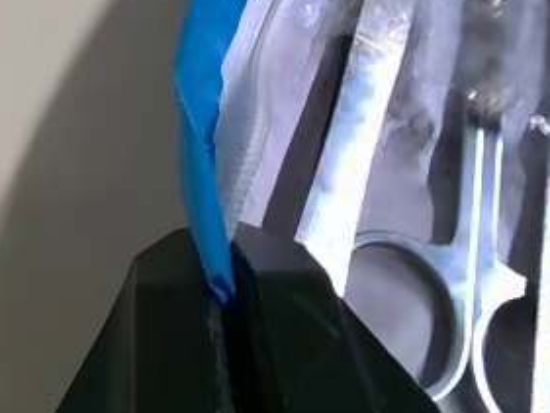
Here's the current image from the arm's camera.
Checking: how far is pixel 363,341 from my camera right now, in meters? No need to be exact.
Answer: ~0.07 m
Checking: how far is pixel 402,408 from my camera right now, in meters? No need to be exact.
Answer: ~0.07 m
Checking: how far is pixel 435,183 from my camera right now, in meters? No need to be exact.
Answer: ~0.13 m
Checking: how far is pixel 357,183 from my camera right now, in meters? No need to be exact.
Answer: ~0.12 m
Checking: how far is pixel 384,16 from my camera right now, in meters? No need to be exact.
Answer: ~0.14 m
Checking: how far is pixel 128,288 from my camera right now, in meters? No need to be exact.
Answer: ~0.08 m
